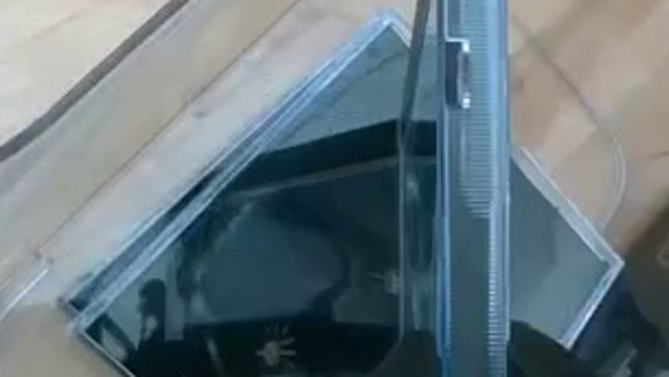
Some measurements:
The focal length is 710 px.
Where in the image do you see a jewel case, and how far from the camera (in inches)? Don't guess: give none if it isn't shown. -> x=466, y=93, 4.1 in
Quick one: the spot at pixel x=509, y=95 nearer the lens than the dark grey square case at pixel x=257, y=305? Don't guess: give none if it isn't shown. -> no
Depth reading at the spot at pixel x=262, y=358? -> Somewhere near 9.1 in.
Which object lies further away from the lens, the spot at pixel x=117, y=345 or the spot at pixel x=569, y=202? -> The spot at pixel x=569, y=202 is deeper.
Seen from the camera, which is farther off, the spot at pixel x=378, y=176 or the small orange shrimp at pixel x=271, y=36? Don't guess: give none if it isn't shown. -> none
